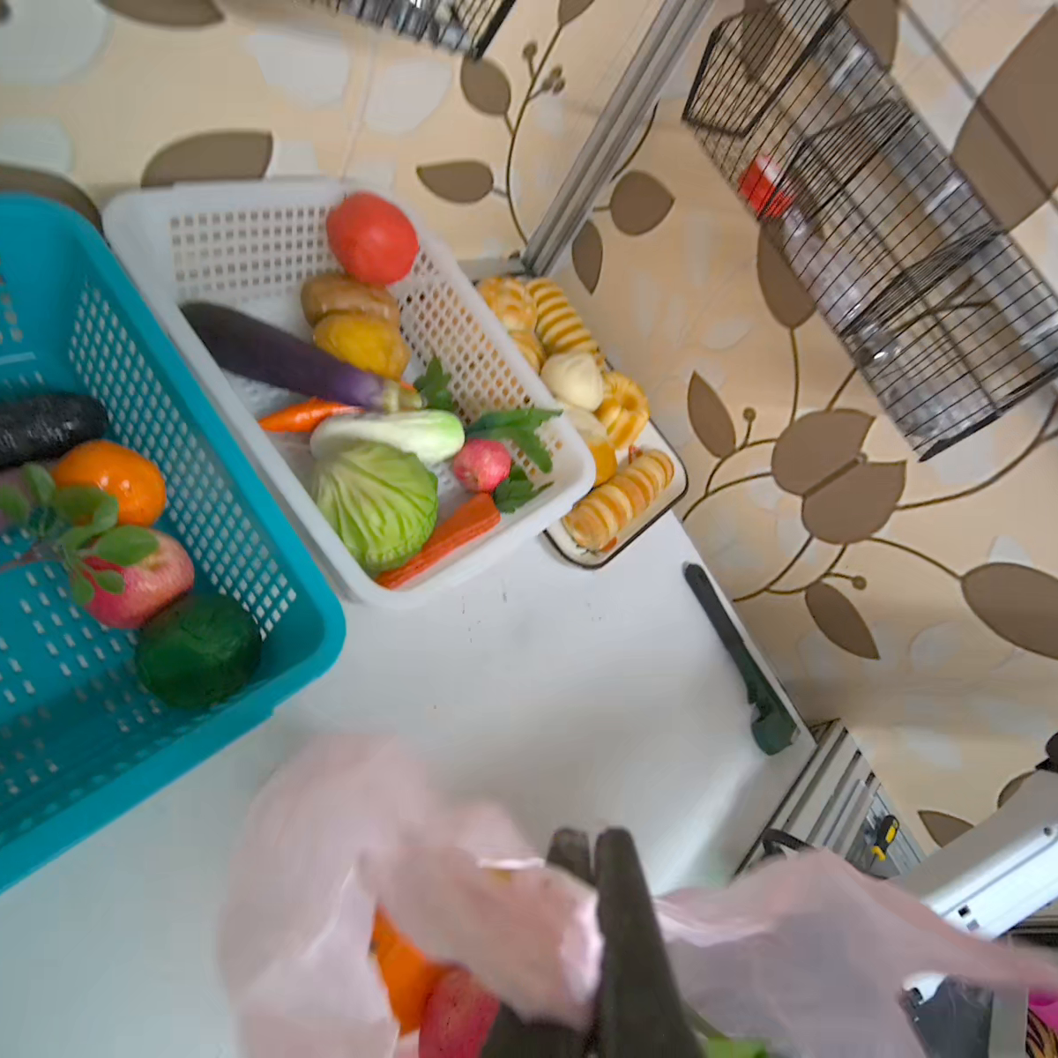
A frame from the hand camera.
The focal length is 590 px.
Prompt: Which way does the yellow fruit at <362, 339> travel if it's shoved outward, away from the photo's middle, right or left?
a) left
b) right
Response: a

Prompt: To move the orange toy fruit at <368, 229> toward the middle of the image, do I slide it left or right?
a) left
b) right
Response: b

